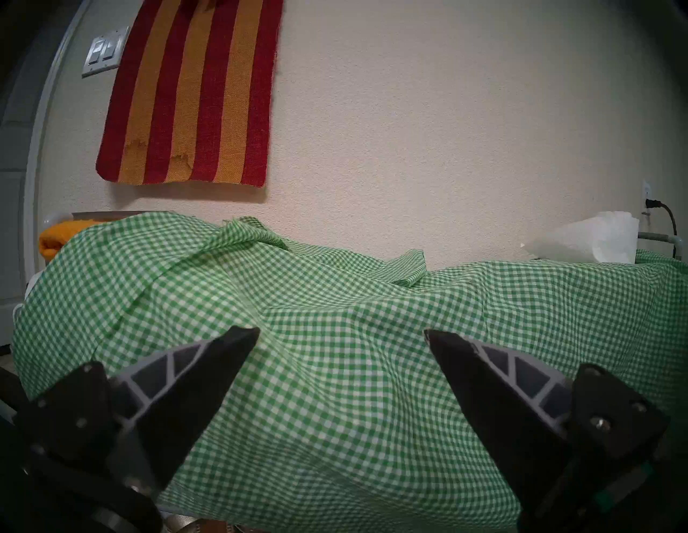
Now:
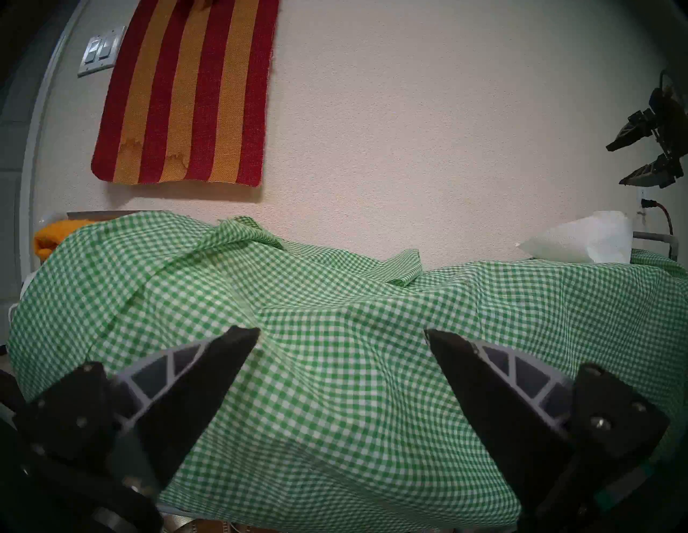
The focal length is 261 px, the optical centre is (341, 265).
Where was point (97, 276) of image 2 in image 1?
[103, 276]
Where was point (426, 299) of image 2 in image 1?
[432, 299]
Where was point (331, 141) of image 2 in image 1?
[336, 142]
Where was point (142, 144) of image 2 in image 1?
[147, 145]
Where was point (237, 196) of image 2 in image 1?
[241, 197]
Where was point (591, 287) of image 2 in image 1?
[596, 286]
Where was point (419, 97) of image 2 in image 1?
[423, 98]
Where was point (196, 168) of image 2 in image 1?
[200, 169]
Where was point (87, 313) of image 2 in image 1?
[93, 313]
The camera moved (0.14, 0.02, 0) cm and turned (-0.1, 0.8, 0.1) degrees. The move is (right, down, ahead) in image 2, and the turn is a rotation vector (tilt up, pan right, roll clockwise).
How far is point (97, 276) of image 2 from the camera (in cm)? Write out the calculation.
Match in image 1: (103, 276)
Lens distortion: too large to triangulate
Depth: about 14.6 cm
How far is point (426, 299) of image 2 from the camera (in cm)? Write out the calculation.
Match in image 1: (432, 299)
Lens distortion: small
With the camera's turn undone = (432, 299) rotated by (0.1, -0.8, -0.1) degrees = (428, 298)
Disparity in x = 428 - 426 = 2 px, too small to triangulate
Depth: about 17.9 cm
